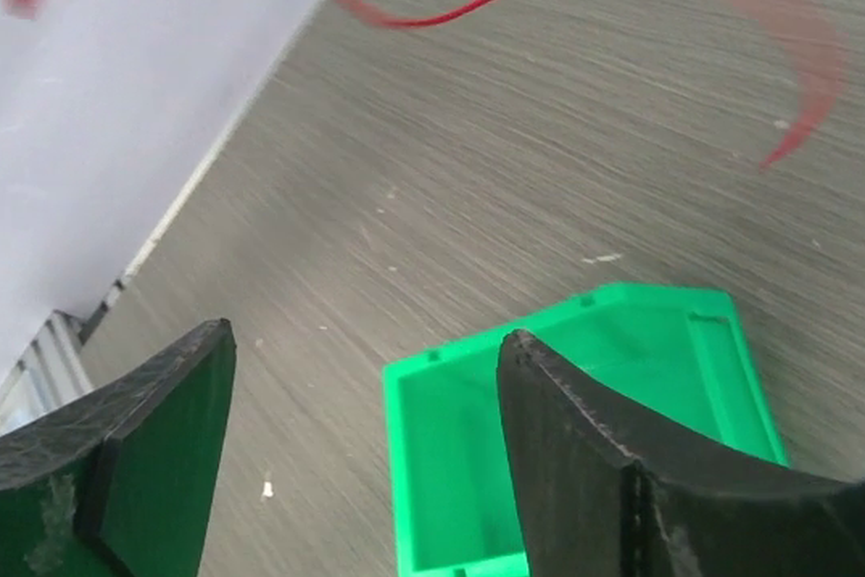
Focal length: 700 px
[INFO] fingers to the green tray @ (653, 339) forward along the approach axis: 11.9 centimetres
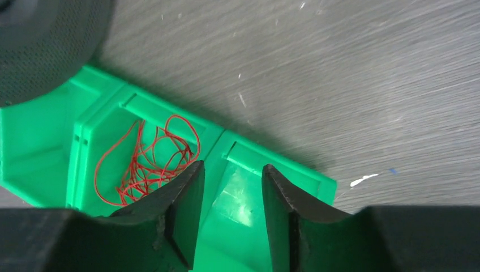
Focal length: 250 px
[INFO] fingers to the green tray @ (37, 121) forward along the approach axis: 13.2 centimetres
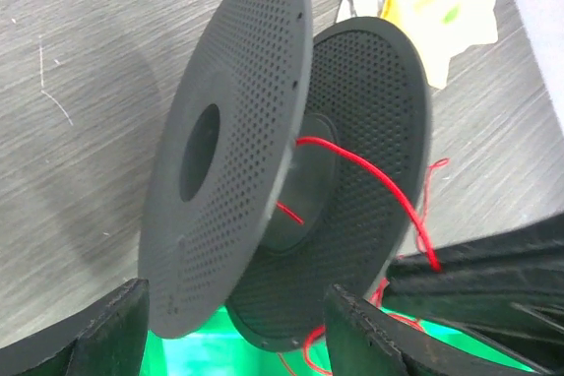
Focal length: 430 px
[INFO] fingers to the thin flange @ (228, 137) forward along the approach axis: 7.2 centimetres
